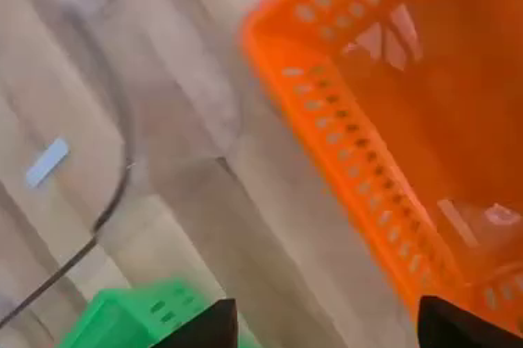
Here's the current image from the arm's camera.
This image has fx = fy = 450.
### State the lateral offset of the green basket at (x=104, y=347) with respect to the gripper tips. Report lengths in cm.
10.6cm left

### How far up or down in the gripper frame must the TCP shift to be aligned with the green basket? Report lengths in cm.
7.5cm down

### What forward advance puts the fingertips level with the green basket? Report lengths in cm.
9.8cm

